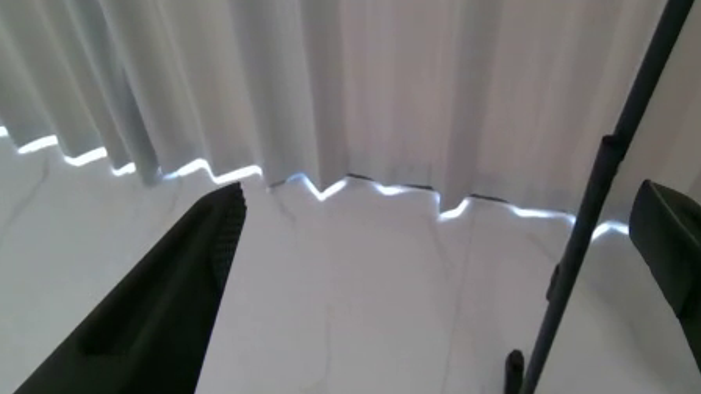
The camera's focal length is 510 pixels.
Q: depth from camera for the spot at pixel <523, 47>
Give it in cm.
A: Roughly 118.8 cm.
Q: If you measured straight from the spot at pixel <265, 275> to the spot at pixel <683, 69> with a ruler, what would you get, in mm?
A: Around 1130 mm, point to point.
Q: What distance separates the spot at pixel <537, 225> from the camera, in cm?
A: Roughly 146.7 cm from the viewpoint.
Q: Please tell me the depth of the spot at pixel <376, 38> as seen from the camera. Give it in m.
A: About 1.267 m from the camera.
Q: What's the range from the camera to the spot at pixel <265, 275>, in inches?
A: Depth: 54.4 in.
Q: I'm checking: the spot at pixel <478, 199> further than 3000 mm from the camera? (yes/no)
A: No
